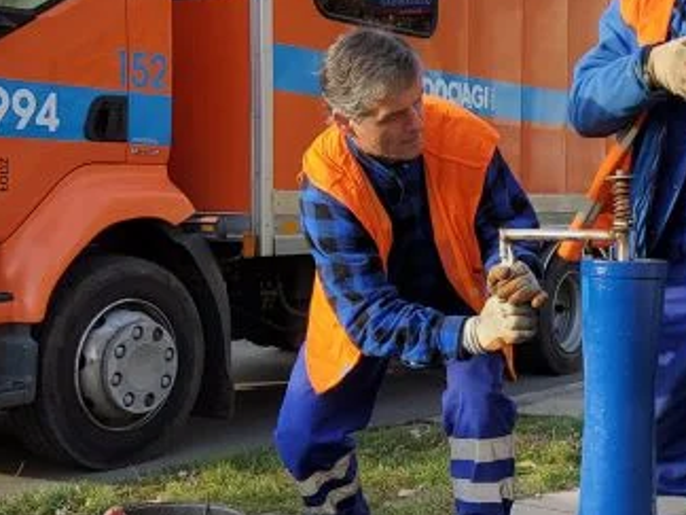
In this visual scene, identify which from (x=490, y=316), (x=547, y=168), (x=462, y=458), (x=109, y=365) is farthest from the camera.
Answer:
(x=547, y=168)

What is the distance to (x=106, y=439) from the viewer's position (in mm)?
5788

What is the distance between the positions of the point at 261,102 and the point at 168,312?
1123 millimetres

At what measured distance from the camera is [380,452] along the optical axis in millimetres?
5605

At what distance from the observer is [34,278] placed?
5.41 m

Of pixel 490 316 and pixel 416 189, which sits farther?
pixel 416 189

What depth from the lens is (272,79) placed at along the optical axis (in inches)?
247

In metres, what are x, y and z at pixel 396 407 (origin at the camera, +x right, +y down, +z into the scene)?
(0.32, 0.88, 7.38)

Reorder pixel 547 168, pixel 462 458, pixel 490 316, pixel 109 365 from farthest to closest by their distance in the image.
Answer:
pixel 547 168 → pixel 109 365 → pixel 462 458 → pixel 490 316

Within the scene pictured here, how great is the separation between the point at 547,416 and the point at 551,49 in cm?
337

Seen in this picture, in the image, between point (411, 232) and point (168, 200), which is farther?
point (168, 200)

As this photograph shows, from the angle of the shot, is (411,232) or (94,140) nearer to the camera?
(411,232)

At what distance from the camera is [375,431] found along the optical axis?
6.22 meters

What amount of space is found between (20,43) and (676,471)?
11.6ft

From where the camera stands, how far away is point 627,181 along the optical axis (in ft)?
9.16

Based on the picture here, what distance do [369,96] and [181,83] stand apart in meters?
3.54

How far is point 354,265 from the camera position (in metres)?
3.19

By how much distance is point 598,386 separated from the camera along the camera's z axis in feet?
8.37

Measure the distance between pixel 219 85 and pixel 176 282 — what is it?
103 cm

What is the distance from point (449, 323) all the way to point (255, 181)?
11.5ft

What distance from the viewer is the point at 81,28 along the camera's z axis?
222 inches

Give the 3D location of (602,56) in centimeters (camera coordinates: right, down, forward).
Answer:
(63, -49, 302)

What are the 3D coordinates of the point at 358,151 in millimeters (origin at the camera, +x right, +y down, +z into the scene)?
(43, -275, 3288)
